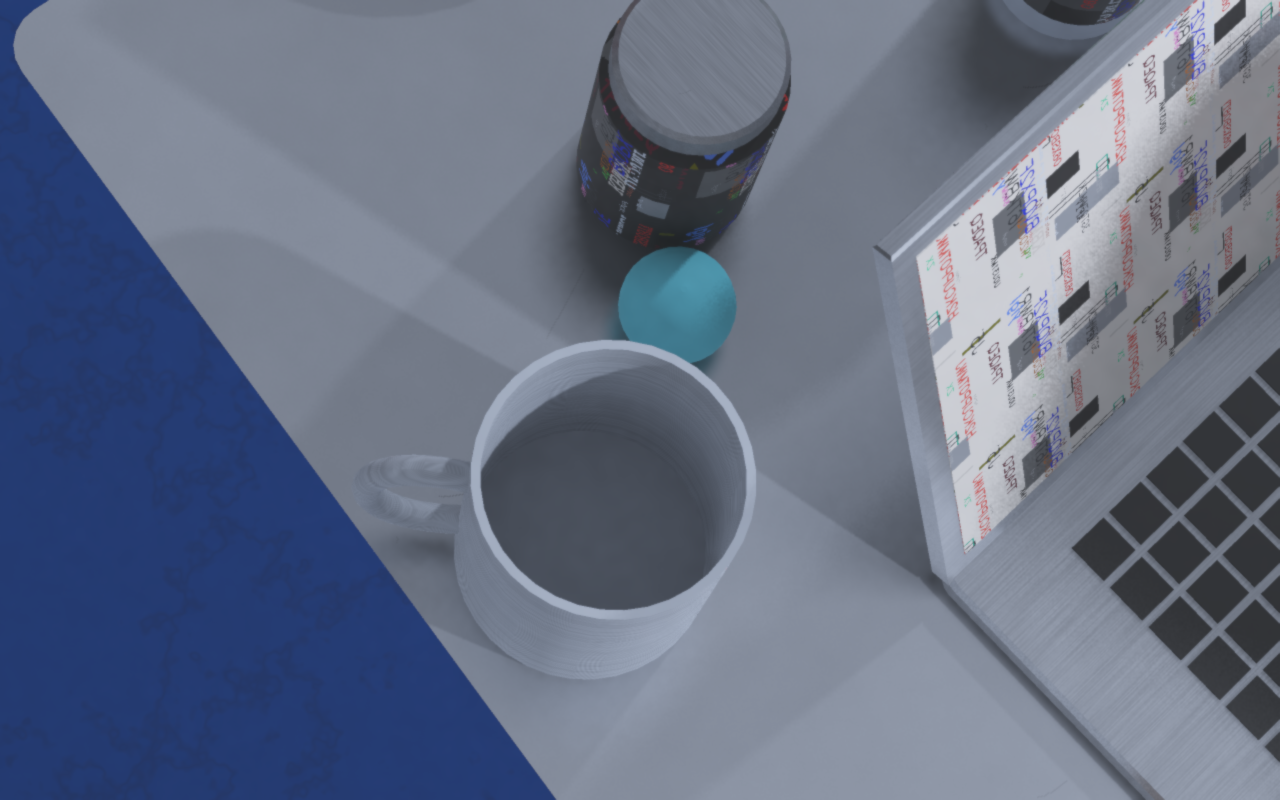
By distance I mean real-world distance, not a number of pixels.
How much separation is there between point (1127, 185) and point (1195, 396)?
0.477 feet

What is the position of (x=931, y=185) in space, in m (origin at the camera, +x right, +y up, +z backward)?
(0.105, 0.077, -1.180)

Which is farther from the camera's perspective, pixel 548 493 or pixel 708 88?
pixel 548 493

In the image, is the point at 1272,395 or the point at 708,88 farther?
the point at 1272,395

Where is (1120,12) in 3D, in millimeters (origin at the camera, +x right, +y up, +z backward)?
(174, 140, -1182)

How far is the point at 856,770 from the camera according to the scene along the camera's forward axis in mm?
1125

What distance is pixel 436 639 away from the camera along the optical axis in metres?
1.987

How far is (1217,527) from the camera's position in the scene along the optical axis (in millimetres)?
1146

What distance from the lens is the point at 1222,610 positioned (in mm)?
1139

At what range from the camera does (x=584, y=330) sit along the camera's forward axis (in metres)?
1.154

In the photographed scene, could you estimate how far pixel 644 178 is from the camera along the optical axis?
3.581ft

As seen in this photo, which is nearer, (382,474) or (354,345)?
(382,474)

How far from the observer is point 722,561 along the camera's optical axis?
1022 millimetres

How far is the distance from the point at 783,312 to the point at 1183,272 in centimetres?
14.4

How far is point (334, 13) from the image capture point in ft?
3.851

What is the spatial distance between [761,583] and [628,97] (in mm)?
187

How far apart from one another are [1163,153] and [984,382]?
0.303 ft
